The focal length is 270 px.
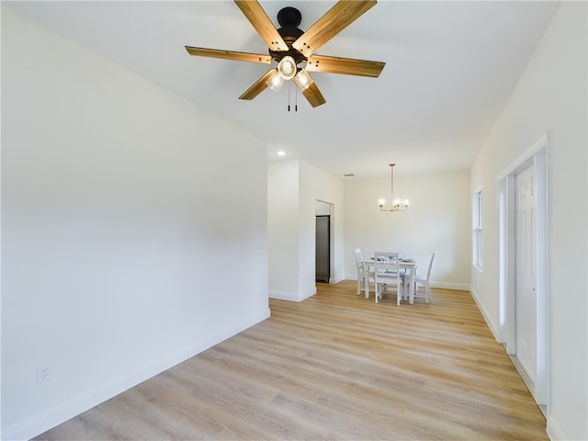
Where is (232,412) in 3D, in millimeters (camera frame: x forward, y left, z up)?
(2041, 464, -1462)

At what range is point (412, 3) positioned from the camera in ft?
5.33

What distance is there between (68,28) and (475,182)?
6222 millimetres

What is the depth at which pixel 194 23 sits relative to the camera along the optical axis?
181cm

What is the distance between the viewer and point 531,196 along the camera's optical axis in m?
2.39

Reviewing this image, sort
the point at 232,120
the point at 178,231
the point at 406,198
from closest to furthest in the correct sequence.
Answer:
the point at 178,231, the point at 232,120, the point at 406,198

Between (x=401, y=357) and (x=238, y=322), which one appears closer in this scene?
(x=401, y=357)

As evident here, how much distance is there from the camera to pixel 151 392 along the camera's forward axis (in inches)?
89.7

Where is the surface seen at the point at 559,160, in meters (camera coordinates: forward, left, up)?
(1.63, -1.62, 0.37)

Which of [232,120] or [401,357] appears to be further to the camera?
[232,120]

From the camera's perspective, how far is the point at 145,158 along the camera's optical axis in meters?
2.52

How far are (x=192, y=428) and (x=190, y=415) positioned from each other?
14cm

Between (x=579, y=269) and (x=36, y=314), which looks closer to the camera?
(x=579, y=269)

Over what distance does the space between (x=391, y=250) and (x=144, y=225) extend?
5936 millimetres

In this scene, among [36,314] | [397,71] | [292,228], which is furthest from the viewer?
[292,228]

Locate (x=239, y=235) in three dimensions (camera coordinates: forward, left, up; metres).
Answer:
(3.67, 0.75, -0.21)

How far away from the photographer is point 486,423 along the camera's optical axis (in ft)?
6.27

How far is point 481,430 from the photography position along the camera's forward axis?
1.84m

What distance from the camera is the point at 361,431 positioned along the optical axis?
184 cm

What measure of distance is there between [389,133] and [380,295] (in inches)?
130

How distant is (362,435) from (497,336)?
8.16 ft

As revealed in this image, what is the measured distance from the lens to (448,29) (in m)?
1.84

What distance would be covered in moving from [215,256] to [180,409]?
62.3 inches
